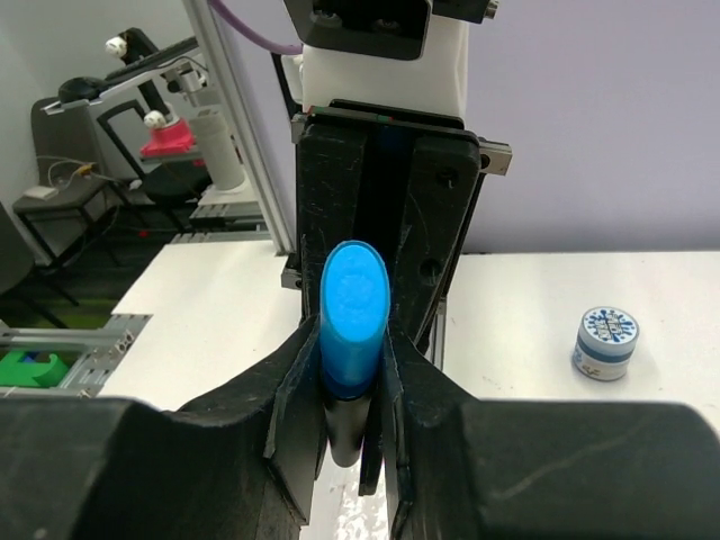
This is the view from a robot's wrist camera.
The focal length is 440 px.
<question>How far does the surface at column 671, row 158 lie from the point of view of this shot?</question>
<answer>65.6 cm</answer>
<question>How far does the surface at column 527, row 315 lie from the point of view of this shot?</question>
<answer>65.2 cm</answer>
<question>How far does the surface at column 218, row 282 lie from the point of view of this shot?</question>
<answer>83.5 cm</answer>
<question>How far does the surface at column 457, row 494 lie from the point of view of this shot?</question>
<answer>3.0 cm</answer>
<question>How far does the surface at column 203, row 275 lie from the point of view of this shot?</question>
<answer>86.3 cm</answer>
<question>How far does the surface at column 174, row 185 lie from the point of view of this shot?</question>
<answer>176.9 cm</answer>
